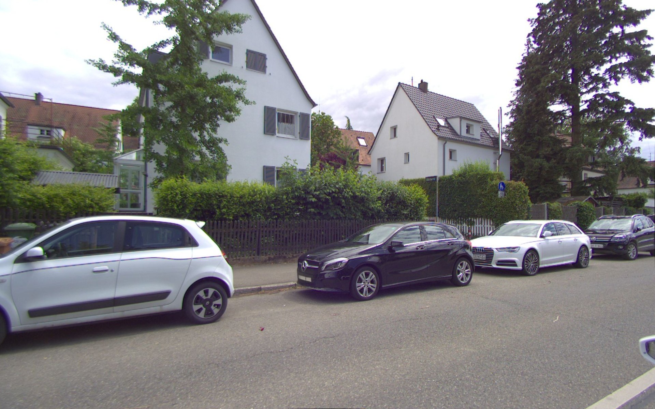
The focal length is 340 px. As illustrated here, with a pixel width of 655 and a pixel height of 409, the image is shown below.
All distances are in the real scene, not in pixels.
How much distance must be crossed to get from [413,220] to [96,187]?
1017 cm

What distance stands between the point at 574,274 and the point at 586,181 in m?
22.0

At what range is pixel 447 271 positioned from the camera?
754cm

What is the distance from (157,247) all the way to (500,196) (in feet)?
48.3

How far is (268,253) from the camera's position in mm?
9758

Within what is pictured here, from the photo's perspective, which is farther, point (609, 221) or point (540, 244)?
point (609, 221)

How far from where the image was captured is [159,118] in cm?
1190

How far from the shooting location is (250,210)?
10.0m

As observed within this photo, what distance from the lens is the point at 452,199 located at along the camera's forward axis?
56.4 ft

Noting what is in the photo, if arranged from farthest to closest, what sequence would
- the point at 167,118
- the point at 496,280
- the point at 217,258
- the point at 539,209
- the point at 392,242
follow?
the point at 539,209, the point at 167,118, the point at 496,280, the point at 392,242, the point at 217,258

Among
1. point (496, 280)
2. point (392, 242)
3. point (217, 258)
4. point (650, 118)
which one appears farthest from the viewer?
point (650, 118)

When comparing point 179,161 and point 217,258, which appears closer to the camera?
point 217,258

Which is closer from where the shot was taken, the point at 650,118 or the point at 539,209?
the point at 539,209

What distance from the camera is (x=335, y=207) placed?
443 inches

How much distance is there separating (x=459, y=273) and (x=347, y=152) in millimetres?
21403

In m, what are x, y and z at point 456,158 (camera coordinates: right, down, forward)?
(9.92, -3.63, 26.28)

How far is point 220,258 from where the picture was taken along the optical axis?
508 centimetres

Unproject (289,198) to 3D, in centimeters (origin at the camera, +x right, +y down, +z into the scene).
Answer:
(-128, -25, 1058)

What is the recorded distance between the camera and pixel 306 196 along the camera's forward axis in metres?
10.6

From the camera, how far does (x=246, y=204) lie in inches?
391

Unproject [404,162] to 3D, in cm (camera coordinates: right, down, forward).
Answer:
(613, -351, 2762)

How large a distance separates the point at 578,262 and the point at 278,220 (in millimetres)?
9353

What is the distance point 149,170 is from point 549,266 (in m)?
14.9
